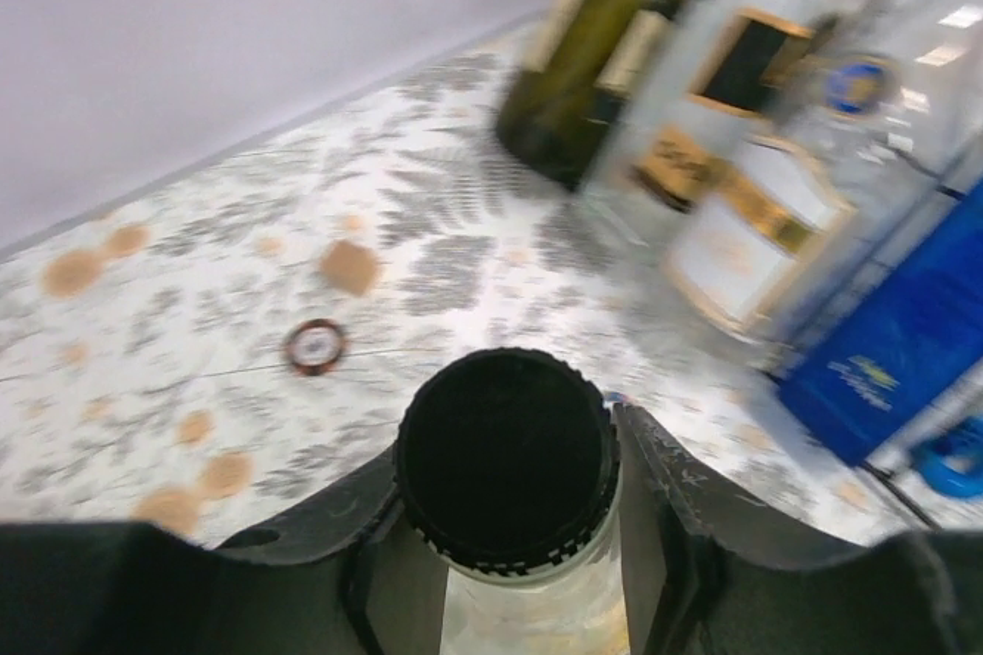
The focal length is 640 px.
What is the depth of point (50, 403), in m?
0.39
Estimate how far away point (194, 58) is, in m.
0.43
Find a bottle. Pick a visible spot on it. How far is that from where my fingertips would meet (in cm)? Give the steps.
Where the fingertips would meet: at (545, 420), depth ≈ 14.9 cm
Bottle: at (610, 19), depth ≈ 36.0 cm
Forward = object depth − fingertip depth = 36.0 − 14.9 = 21.1 cm
Right of the fingertips ≈ 3.4 cm
Down from the fingertips ≈ -20.1 cm
Straight-line distance = √(forward² + right² + down²) = √(21.1² + 3.4² + (-20.1)²) = 29.3 cm
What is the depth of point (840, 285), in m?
0.31
